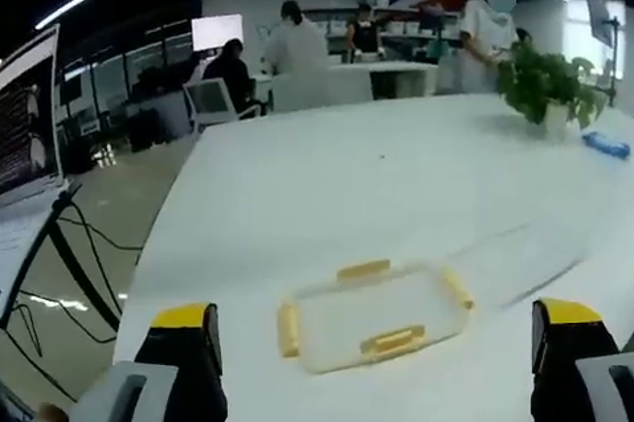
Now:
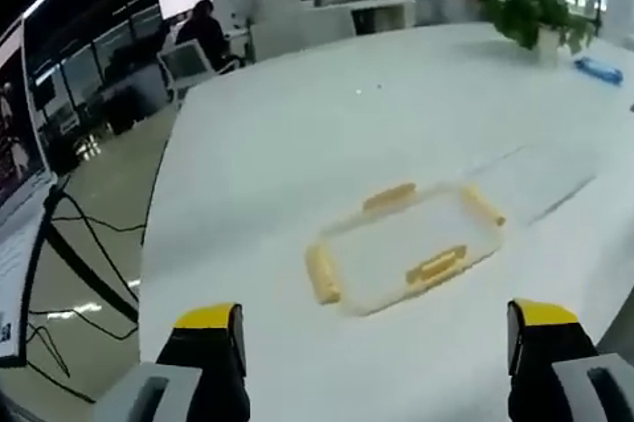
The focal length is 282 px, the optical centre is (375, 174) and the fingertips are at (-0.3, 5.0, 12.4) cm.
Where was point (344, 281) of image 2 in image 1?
[306, 340]
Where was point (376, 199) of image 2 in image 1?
[350, 270]
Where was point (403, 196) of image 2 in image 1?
[376, 271]
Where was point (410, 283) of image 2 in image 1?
[364, 353]
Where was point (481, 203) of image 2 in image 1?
[452, 285]
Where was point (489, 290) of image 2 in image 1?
[444, 370]
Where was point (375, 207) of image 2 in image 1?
[348, 277]
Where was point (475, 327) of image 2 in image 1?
[423, 402]
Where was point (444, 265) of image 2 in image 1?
[398, 341]
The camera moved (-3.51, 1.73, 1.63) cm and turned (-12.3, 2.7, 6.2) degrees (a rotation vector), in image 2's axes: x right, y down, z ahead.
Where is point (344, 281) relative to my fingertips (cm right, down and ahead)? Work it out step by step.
Match in image 1: (306, 340)
Lens distortion: too large to triangulate
Depth by eye ≈ 25.4 cm
Right of the camera ≈ -2.9 cm
Down from the camera ≈ 10.2 cm
Offset = (right, down, depth) - fingertips = (-2.9, 10.2, 25.4) - (-0.3, 5.0, 12.4) = (-2.6, 5.2, 13.0) cm
Between the fingers? no
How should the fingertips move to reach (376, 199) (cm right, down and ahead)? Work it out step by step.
Match in image 1: (350, 270)
Lens distortion: small
Without the rotation = (350, 270) rotated by (12.3, -2.7, -6.2) degrees = (345, 209)
Parallax in x = 345 - 376 = -31 px
Pixels from centre = 345 - 375 = -30 px
Depth = (focal length × move right - pixels from centre × move ahead) / parallax = (282 × (-3.51) - (-30) × 1.63) / (-31) = (-989.82 - (-48.9)) / (-31) = -940.92 / (-31) = 30.4 cm
Right of the camera = (x - centre x) × depth / focal length = (376 - 375) × 30.4 / 282 = 0.1 cm
Down from the camera = (y - centre y) × depth / focal length = (199 - 174) × 30.4 / 282 = 2.7 cm
Offset = (right, down, depth) - fingertips = (0.1, 2.7, 30.4) - (-0.3, 5.0, 12.4) = (0.4, -2.3, 18.0) cm
Between the fingers? no
